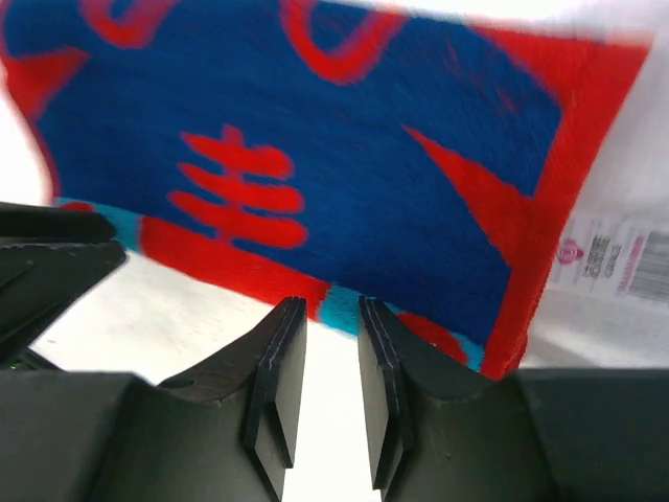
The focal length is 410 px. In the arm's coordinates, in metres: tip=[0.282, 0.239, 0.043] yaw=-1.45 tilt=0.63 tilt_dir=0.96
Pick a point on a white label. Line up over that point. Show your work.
White label: pixel (609, 258)
Where the gripper would land: (347, 278)
Offset right in the picture ≈ 0.086 m
Offset up in the picture ≈ 0.022 m
Picture right, in the arm's axes = (cos(yaw), sin(yaw)) = (cos(-1.45), sin(-1.45)) = (0.121, -0.993)
Picture up, in the arm's axes = (-sin(yaw), cos(yaw)) = (0.993, 0.121)
Move = offset right × picture right + offset up × picture up = 0.086 × (0.121, -0.993) + 0.022 × (0.993, 0.121) = (0.032, -0.083) m
New position = tip + move = (0.282, 0.239) + (0.032, -0.083) = (0.314, 0.156) m
Distance to move = √(0.032² + (-0.083)²) = 0.089 m
Lined up already (within 0.02 m)? 0.089 ≥ 0.02, so no
